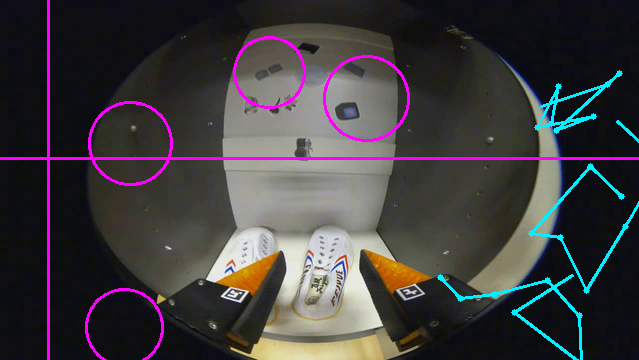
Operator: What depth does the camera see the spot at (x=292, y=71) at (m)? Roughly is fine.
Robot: I'd estimate 0.24m.
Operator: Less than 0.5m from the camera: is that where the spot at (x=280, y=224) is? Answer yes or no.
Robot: Yes.
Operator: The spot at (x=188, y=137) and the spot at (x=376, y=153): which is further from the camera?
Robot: The spot at (x=376, y=153) is further.
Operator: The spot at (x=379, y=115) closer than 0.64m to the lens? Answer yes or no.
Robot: Yes.
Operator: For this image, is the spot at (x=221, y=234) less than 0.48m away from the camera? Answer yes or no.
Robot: Yes.
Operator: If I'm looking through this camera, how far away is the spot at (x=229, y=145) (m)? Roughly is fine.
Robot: Roughly 0.27m from the viewpoint.
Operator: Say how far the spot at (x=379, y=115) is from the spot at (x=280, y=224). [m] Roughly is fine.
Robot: About 0.33m apart.
